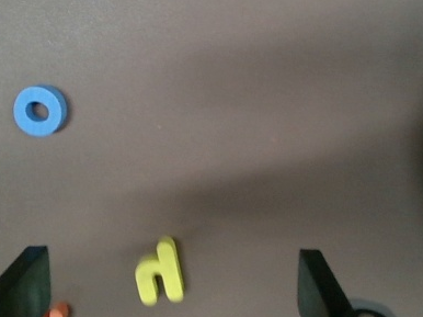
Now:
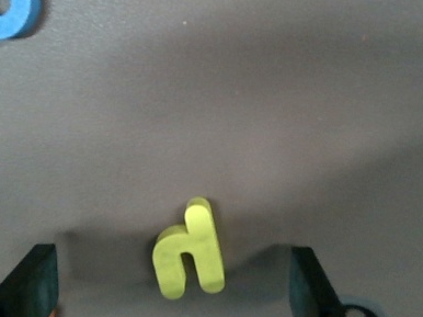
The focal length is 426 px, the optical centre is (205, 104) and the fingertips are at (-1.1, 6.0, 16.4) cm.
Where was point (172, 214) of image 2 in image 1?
[149, 246]
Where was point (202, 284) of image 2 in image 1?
[168, 296]
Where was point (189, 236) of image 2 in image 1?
[159, 262]
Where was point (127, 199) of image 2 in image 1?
[119, 236]
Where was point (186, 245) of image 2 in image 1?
[157, 269]
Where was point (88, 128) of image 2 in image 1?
[95, 190]
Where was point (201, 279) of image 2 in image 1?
[167, 292]
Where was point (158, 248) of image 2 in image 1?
[139, 270]
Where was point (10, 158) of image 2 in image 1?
[42, 209]
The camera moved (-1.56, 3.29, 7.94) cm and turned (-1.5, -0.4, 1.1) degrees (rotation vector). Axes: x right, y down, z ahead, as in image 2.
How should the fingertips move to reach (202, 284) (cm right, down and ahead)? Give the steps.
In image 1: (168, 296)
Lens distortion: small
Corrected for the turn = (168, 296) rotated by (1.5, 0.4, -1.1) degrees = (175, 283)
Disparity in x = 175 - 202 = -27 px
Pixels from centre = 175 - 205 = -30 px
Depth = (focal length * move right - pixels from centre * move ahead) / disparity = (426 * (-1.56) - (-30) * 7.94) / (-27) = (-664.56 - (-238.2)) / (-27) = -426.36 / (-27) = 15.8 cm
Right of the camera = (x - centre x) * depth / focal length = (202 - 205) * 15.8 / 426 = -0.1 cm
Down from the camera = (y - centre y) * depth / focal length = (284 - 104) * 15.8 / 426 = 6.7 cm
From the fingertips = (right, down, depth) - fingertips = (-0.1, 6.7, 15.8) - (-1.1, 6.0, 16.4) = (1.0, 0.7, -0.6) cm
Would closing now pinch that exact spot? yes
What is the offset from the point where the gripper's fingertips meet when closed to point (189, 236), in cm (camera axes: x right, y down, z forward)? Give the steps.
In image 1: (159, 262)
Lens distortion: small
Corrected for the turn = (159, 262) rotated by (1.5, 0.4, -1.1) degrees = (165, 250)
Disparity in x = 165 - 189 = -24 px
Pixels from centre = 165 - 205 = -40 px
Depth = (focal length * move right - pixels from centre * move ahead) / disparity = (426 * (-1.56) - (-40) * 7.94) / (-24) = (-664.56 - (-317.6)) / (-24) = -346.96 / (-24) = 14.5 cm
Right of the camera = (x - centre x) * depth / focal length = (189 - 205) * 14.5 / 426 = -0.5 cm
Down from the camera = (y - centre y) * depth / focal length = (236 - 104) * 14.5 / 426 = 4.5 cm
From the fingertips = (right, down, depth) - fingertips = (-0.5, 4.5, 14.5) - (-1.1, 6.0, 16.4) = (0.6, -1.5, -1.9) cm
Would closing now pinch that exact spot? maybe
